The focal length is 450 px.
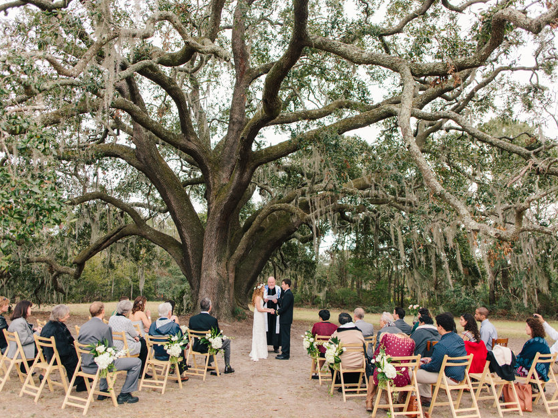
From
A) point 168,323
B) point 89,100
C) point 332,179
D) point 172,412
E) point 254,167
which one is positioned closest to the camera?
point 172,412

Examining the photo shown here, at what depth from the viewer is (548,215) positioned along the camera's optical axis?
15.4m

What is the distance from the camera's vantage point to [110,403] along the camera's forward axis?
490cm

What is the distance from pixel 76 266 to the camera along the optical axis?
1337 centimetres

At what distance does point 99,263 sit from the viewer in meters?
28.9

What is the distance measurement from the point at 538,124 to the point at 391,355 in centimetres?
798

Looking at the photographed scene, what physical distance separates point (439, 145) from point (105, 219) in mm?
10674

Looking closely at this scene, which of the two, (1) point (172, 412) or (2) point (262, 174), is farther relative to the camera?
(2) point (262, 174)

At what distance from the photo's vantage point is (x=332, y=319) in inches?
831

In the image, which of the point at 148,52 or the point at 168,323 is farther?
the point at 148,52

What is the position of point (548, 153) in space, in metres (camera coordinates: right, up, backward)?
(5.63, 1.15, -9.41)

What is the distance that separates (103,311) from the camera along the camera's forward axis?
520 cm

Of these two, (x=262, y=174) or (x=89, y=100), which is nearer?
(x=89, y=100)

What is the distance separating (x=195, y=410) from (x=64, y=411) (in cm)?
131

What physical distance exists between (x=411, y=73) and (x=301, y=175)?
6846 mm

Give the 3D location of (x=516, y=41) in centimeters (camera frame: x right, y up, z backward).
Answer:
(419, 297, -798)

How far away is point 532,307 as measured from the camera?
22817 mm

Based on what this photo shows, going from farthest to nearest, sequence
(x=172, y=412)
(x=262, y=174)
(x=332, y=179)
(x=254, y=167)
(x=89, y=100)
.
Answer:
(x=262, y=174)
(x=254, y=167)
(x=332, y=179)
(x=89, y=100)
(x=172, y=412)

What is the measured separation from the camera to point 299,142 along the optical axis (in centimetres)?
1016

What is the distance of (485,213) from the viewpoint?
867 cm

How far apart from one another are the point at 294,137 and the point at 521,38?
16.5ft

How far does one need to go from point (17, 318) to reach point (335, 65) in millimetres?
8720

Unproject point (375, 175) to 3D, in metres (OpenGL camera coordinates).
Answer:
(2.34, 0.81, -10.88)
